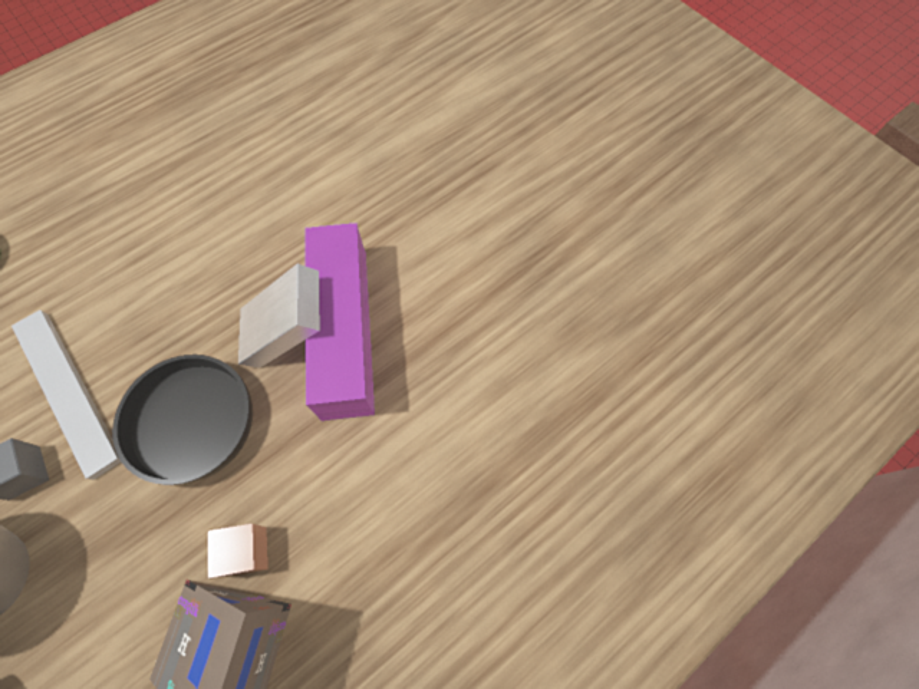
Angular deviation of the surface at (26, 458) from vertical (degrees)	0°
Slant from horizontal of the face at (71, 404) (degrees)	0°
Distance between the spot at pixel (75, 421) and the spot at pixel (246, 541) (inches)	6 in
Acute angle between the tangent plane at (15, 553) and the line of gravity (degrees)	15°
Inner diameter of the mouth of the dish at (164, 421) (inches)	3 in
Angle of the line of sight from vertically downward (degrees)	23°
